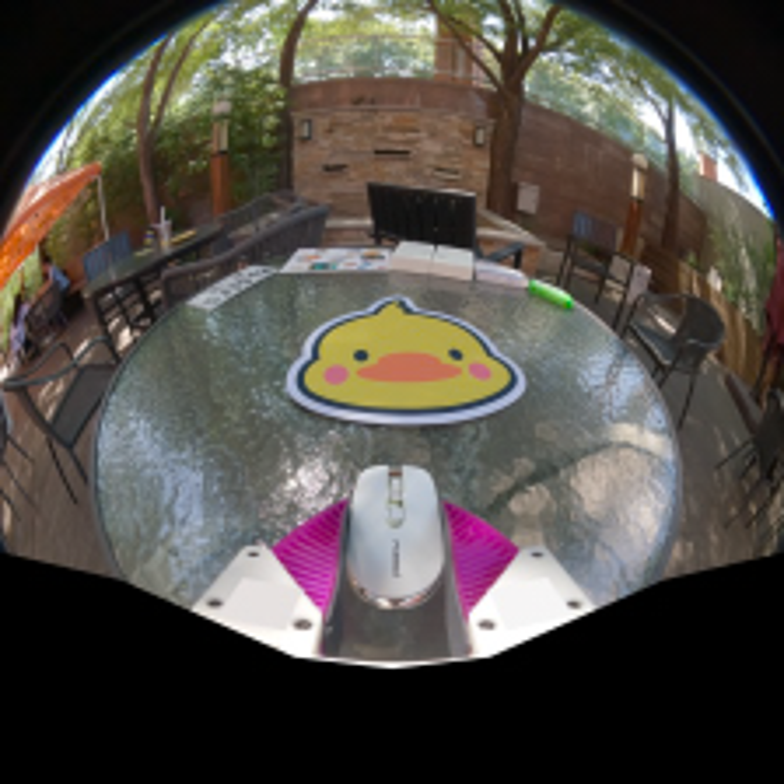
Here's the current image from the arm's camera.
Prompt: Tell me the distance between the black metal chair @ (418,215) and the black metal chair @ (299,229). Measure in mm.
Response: 445

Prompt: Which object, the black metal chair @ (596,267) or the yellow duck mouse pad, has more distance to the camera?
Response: black metal chair

